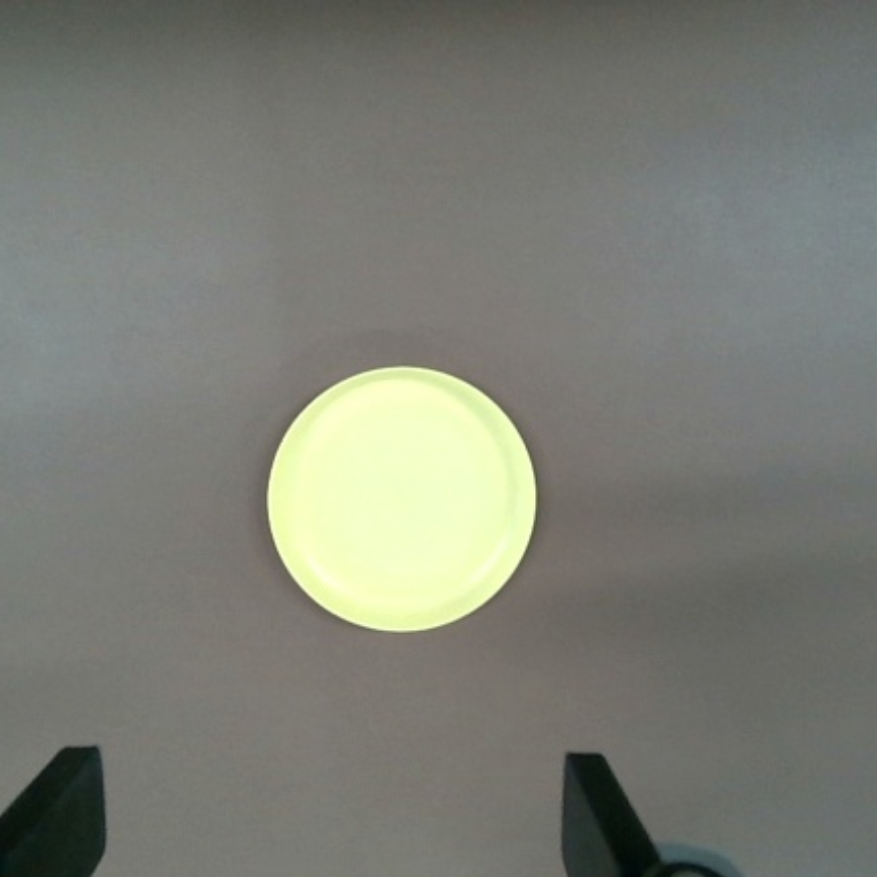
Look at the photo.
the small round pale-yellow plate depth estimate = 548 millimeters
the small round pale-yellow plate physical width = 186 millimeters
